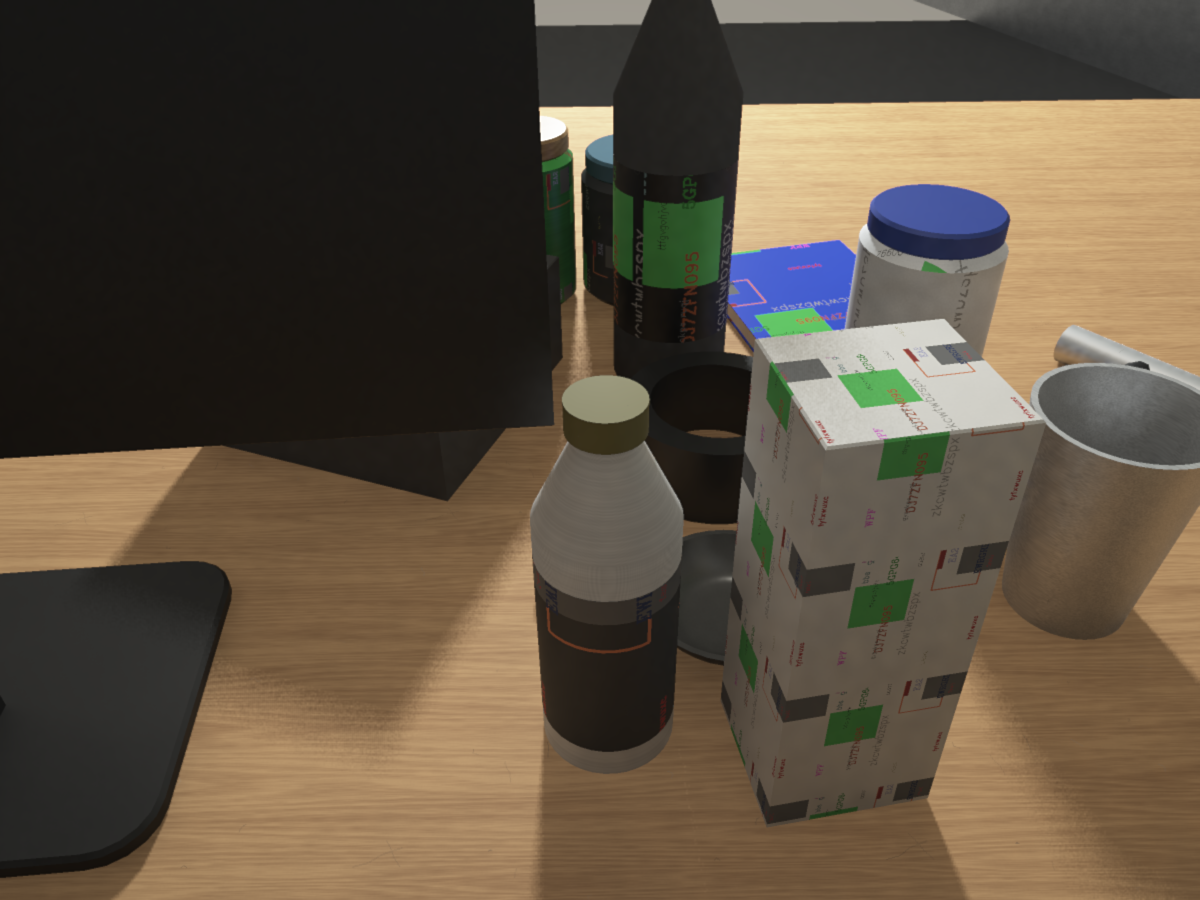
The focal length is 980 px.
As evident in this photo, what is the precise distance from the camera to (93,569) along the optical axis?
1.651 feet

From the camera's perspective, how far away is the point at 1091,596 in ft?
1.474

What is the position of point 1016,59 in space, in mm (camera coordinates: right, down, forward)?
(1760, -1651, 4122)

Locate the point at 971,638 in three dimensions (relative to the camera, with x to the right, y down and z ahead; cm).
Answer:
(13.1, 6.6, 34.4)

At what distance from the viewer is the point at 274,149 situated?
30.2cm

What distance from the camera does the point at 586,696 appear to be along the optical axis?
38.5 cm

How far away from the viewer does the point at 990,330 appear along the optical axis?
0.714 meters

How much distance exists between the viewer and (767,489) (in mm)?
337

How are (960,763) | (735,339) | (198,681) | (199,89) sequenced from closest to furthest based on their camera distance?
1. (199,89)
2. (960,763)
3. (198,681)
4. (735,339)

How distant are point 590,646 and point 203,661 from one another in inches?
7.94

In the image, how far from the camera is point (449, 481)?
0.556 m

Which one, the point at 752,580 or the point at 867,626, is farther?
the point at 752,580

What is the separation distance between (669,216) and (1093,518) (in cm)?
28.5

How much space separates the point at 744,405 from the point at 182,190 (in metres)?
0.368

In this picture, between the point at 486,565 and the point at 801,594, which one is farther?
the point at 486,565

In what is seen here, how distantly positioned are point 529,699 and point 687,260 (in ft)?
0.934

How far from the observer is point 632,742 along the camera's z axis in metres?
0.403
